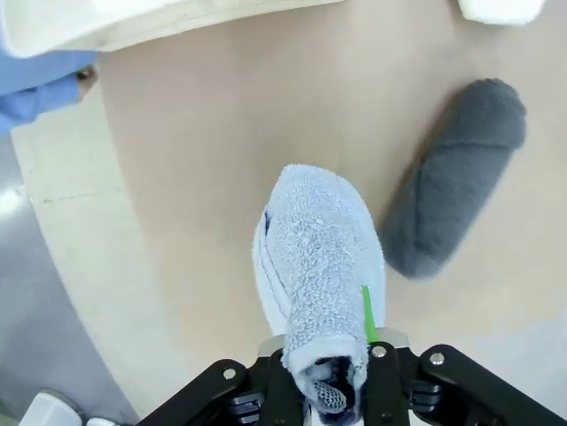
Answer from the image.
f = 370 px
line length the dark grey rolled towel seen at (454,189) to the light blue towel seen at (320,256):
0.7 feet
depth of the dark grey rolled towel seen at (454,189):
1.0 feet
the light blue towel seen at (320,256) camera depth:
0.5 feet
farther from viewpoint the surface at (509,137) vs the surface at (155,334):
the surface at (155,334)
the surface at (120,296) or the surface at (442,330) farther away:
the surface at (120,296)
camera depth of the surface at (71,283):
5.3 feet
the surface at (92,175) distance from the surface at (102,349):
3.3 feet
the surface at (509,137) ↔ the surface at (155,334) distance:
5.7 feet
